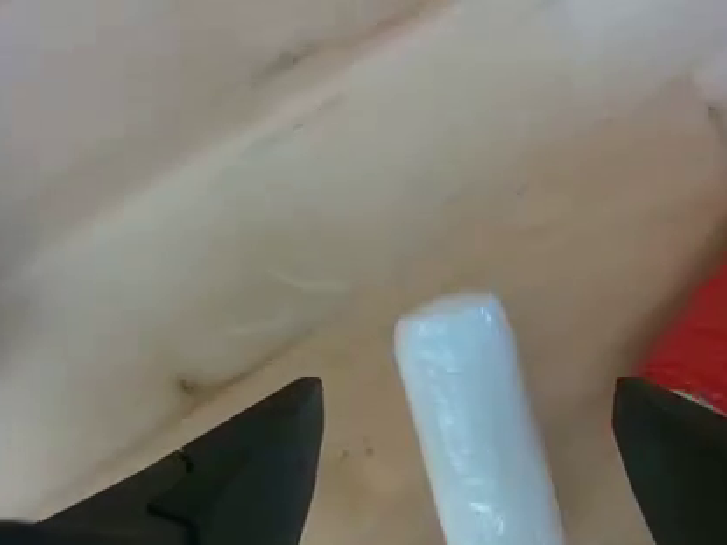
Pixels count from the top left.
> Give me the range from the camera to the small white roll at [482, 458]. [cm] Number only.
12.4
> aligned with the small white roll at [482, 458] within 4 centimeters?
yes
